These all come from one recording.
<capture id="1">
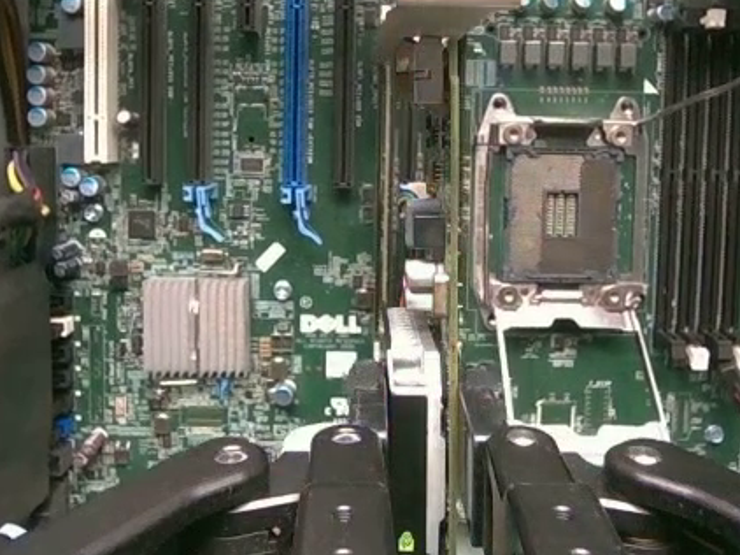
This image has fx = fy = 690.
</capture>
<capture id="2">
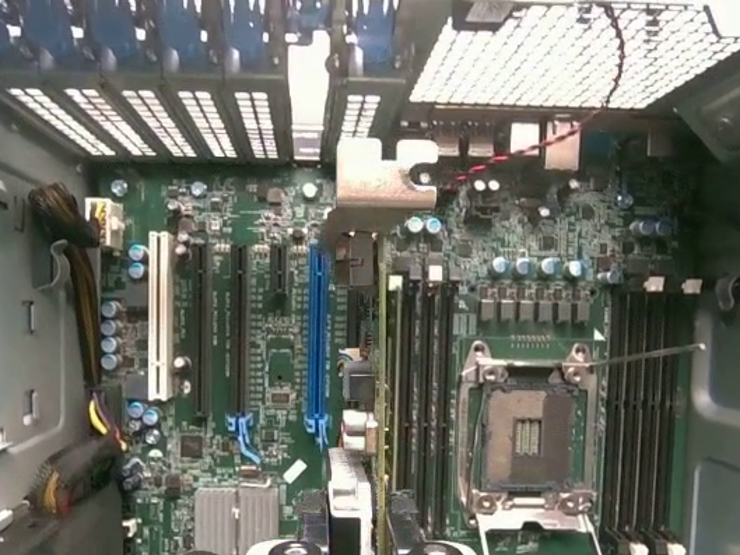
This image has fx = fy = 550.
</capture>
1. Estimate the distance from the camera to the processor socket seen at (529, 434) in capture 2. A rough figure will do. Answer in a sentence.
The camera sees the processor socket seen at (529, 434) in capture 2 at a depth of 30 centimeters.
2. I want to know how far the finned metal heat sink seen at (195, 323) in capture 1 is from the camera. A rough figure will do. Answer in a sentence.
From where the picture was taken, the finned metal heat sink seen at (195, 323) in capture 1 is about 29 centimeters away.
